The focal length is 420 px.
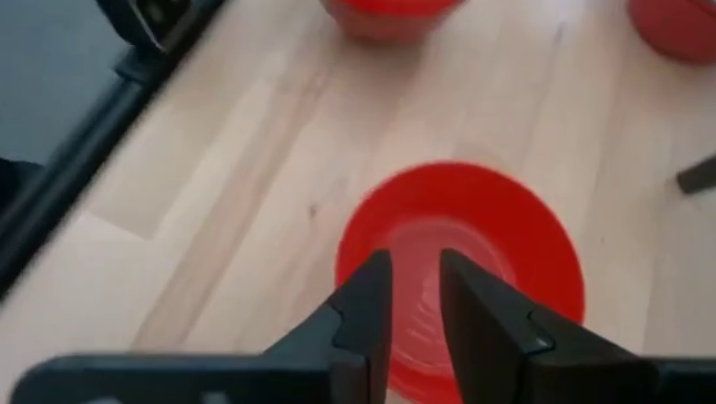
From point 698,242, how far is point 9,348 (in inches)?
15.88

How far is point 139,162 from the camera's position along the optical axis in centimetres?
24.9

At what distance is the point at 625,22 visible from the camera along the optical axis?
32.6cm

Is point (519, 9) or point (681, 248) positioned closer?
point (681, 248)

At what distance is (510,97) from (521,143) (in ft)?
0.12

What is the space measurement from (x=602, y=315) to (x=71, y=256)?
302 mm

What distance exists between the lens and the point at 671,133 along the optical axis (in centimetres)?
29.3

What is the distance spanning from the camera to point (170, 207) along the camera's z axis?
242 mm

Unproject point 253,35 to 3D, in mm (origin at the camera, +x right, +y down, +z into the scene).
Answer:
(-72, -115, 292)

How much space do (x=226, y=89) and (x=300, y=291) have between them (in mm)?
140

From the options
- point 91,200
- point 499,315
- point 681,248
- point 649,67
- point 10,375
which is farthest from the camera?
point 649,67

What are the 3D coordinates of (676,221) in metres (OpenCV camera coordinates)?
(0.214, 0.013, 0.272)

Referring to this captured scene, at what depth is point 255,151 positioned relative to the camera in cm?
26.0

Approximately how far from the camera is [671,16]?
290 millimetres

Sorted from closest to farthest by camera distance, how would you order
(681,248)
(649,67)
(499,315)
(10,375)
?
(499,315) → (10,375) → (681,248) → (649,67)

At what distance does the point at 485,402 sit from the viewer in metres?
0.07

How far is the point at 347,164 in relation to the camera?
26.5 cm

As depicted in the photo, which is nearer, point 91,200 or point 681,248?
point 91,200

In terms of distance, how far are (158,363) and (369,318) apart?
4.0 cm

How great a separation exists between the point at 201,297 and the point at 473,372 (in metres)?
0.18

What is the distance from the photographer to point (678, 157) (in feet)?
0.94

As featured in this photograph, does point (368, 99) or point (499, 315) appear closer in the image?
point (499, 315)

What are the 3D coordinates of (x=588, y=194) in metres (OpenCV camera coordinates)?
(0.151, -0.005, 0.269)
